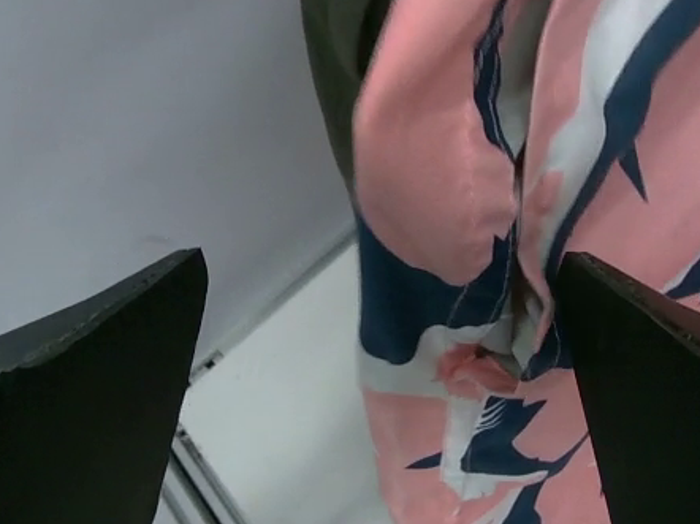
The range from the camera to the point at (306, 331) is sixty centimetres.
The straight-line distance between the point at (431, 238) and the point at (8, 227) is forty-one centimetres.
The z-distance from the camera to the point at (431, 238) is fourteen centimetres.
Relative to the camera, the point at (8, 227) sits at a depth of forty-five centimetres.
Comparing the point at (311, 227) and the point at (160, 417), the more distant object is the point at (311, 227).
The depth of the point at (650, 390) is ten centimetres.
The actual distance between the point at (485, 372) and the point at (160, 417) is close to nine centimetres.
